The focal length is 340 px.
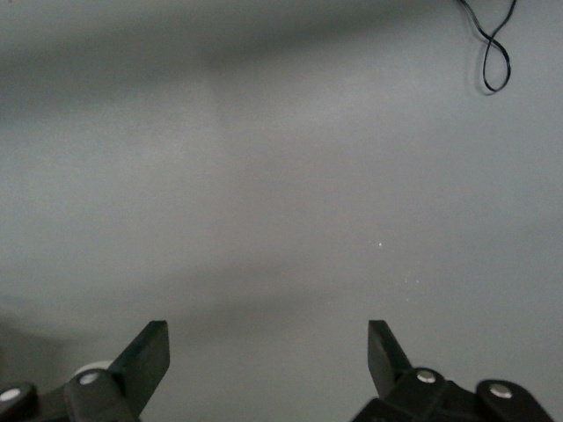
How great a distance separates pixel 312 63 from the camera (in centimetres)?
49.1

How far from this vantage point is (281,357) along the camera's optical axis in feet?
1.872

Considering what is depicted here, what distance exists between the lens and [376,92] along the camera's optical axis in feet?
1.626

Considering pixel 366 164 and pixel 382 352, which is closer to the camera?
pixel 382 352

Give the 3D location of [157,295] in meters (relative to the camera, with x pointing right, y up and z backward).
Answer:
(-0.207, -0.137, -0.557)

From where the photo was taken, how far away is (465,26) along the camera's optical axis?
0.477 m

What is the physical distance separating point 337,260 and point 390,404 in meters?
0.456

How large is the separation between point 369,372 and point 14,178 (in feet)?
2.147

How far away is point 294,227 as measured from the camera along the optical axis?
1.745 feet

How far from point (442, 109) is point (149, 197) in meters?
0.462

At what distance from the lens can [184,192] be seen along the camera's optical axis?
527mm

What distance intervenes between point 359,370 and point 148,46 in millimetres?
609

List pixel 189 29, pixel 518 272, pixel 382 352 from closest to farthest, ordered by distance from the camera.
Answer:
pixel 382 352, pixel 189 29, pixel 518 272

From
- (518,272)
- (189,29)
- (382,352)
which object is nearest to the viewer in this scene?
(382,352)

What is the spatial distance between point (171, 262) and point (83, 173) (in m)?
0.193

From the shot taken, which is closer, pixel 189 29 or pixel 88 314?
pixel 189 29

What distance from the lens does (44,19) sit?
1.603 ft

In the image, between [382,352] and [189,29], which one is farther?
[189,29]

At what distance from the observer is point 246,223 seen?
1.747 feet

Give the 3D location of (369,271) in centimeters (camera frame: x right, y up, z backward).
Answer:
(13.6, -9.4, -54.2)

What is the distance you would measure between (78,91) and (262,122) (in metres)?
0.279

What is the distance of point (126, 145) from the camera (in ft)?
1.695

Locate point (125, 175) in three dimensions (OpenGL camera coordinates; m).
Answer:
(-0.245, 0.057, -0.524)
